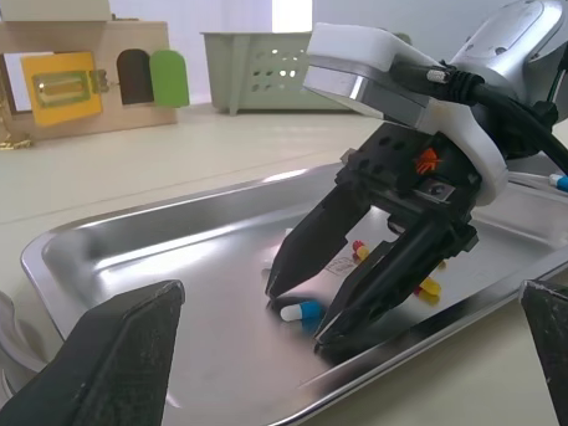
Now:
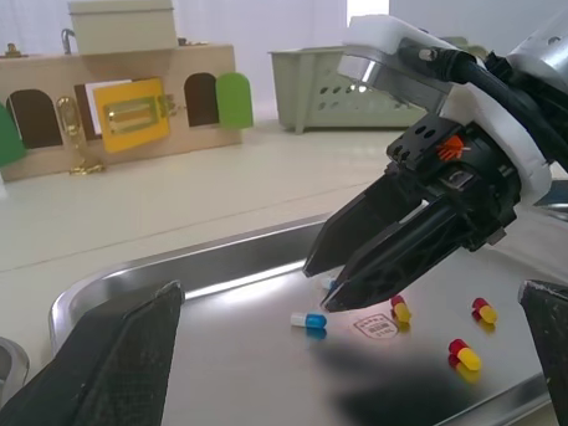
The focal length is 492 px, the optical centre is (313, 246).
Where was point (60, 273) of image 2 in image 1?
[9, 236]
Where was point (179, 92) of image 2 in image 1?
[111, 68]
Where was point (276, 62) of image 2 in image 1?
[209, 43]
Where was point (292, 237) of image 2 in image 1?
[244, 197]
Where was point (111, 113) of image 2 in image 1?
[41, 85]
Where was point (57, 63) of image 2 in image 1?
out of view
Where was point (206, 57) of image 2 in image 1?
[140, 33]
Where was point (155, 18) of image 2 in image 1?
out of view
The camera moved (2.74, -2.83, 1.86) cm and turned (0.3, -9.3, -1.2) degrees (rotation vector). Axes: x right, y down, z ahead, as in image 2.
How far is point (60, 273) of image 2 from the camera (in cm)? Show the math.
In image 1: (9, 236)
Lens distortion: small
Without the rotation = (9, 236) rotated by (-0.3, 9.3, 1.2) degrees = (110, 234)
Parallax in x = 110 - 60 = 50 px
Pixels from centre = 110 - 313 = -203 px
Depth = (focal length * move right - pixels from centre * move ahead) / parallax = (492 * 2.74 - (-203) * 1.86) / 50 = (1348.08 - (-377.58)) / 50 = 1725.66 / 50 = 34.5 cm
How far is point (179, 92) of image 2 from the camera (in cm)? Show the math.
In image 1: (111, 68)
Lens distortion: small
Without the rotation = (111, 68) rotated by (-0.3, 9.3, 1.2) degrees = (203, 77)
Parallax in x = 203 - 179 = 24 px
Pixels from centre = 203 - 313 = -110 px
Depth = (focal length * move right - pixels from centre * move ahead) / parallax = (492 * 2.74 - (-110) * 1.86) / 24 = (1348.08 - (-204.6)) / 24 = 1552.68 / 24 = 64.7 cm
